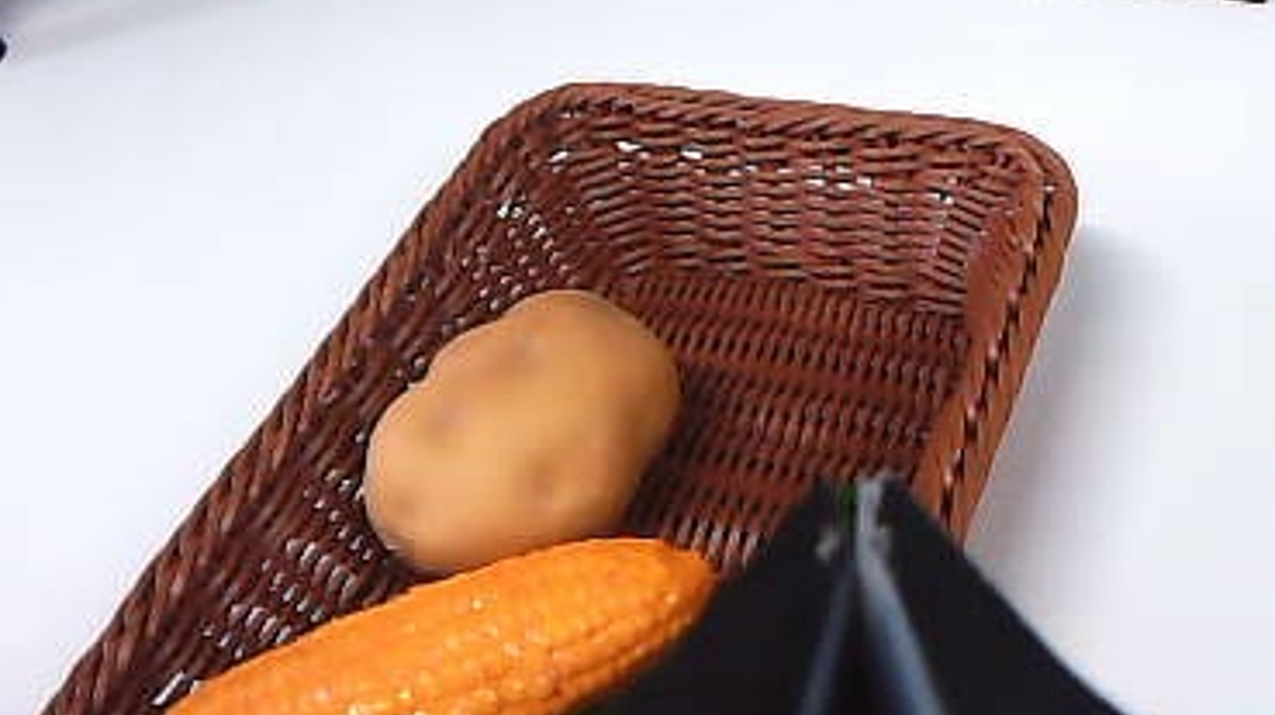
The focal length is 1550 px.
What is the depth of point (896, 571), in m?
0.110
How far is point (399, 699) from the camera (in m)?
0.354
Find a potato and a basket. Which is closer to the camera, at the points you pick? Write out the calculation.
Potato: at (526, 430), depth ~ 39.1 cm
Basket: at (865, 164), depth ~ 46.9 cm
Depths: 39.1 < 46.9
Closer to the camera: potato
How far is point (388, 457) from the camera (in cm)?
39.0
